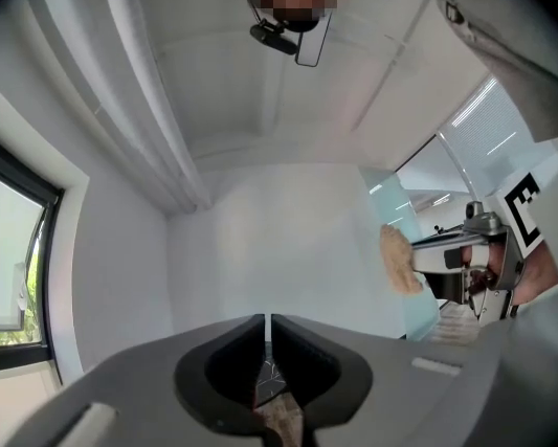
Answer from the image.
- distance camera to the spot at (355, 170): 6.4 ft
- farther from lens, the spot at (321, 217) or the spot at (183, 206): the spot at (321, 217)
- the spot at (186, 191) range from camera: 4.1 ft
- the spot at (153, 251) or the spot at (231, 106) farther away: the spot at (231, 106)
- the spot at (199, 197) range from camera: 4.4 ft
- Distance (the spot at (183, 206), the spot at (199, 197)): 0.7 ft
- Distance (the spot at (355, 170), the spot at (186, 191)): 6.5 ft
